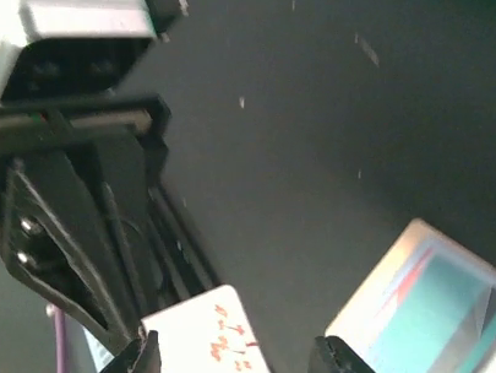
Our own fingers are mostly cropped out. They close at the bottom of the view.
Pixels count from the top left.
Prompt: how far ahead of the gripper tips is the teal credit card along its axis
Reply in plain English.
Response: The approach-axis offset between the TCP and the teal credit card is 16.1 centimetres.

Prompt: How far is the teal credit card displaced sideways from the gripper fingers? Reply in plain English.
Response: The side-to-side move that centers the gripper on the teal credit card is 13.7 centimetres to the right.

